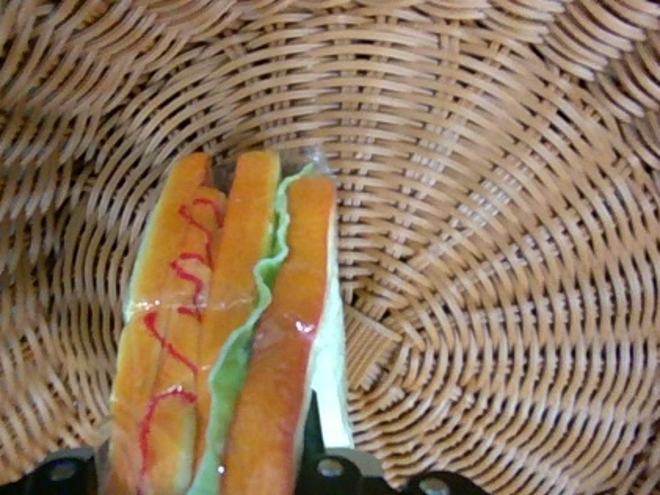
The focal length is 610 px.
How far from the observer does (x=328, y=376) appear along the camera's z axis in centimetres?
15.0

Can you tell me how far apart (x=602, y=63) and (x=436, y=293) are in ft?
0.278

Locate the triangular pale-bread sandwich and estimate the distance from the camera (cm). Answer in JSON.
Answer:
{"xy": [226, 359], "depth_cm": 12.4}

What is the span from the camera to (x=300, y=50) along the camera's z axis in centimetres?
18.7

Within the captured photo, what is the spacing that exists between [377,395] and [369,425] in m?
0.012

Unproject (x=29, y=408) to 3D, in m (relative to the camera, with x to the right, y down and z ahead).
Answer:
(-0.113, 0.060, 0.221)

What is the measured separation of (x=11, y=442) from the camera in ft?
0.708

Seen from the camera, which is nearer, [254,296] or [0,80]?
[254,296]

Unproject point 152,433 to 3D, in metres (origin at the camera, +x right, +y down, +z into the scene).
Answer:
(-0.034, 0.036, 0.115)

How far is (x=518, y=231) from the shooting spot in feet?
0.650

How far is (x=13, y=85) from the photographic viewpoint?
0.164m

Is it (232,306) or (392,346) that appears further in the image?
(392,346)

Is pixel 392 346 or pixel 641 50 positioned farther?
pixel 392 346

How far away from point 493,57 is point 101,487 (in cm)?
15.5

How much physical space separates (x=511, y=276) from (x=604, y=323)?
33 millimetres

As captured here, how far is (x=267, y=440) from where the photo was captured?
11.2 centimetres

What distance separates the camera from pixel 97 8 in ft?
0.517

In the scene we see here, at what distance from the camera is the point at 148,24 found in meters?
0.172
